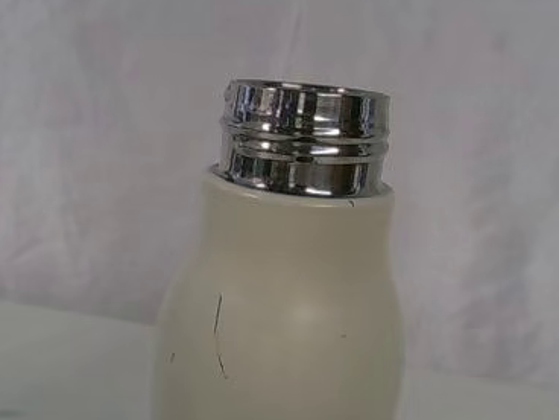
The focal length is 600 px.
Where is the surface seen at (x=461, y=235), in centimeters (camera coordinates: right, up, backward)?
(15.6, -2.2, -52.6)

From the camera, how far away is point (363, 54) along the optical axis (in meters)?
0.51

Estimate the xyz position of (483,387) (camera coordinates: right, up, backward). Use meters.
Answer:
(0.160, -0.139, -0.468)

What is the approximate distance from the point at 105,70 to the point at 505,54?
33.8 cm

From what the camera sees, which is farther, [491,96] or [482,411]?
[491,96]

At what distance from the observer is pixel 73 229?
58.1cm

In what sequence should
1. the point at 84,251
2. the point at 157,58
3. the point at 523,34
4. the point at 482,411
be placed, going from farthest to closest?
the point at 84,251 > the point at 157,58 > the point at 523,34 > the point at 482,411

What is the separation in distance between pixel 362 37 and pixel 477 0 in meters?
0.09

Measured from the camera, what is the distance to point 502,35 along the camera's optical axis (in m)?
0.49

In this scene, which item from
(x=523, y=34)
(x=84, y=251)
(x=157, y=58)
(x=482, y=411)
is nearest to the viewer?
(x=482, y=411)

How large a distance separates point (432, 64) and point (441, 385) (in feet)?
0.84

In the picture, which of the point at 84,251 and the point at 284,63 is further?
the point at 84,251

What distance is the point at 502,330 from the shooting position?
0.54 meters

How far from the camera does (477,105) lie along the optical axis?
1.655 ft

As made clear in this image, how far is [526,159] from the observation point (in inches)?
19.97

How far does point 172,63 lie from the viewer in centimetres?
53.2

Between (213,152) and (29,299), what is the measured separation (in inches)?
10.11

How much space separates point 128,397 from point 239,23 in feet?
1.04

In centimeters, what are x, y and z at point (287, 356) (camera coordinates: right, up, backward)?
(0.2, -3.3, -13.3)

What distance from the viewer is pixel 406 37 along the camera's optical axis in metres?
0.50

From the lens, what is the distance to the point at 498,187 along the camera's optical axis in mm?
514

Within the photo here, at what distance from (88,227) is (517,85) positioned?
401 millimetres

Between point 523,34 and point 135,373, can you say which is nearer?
point 135,373
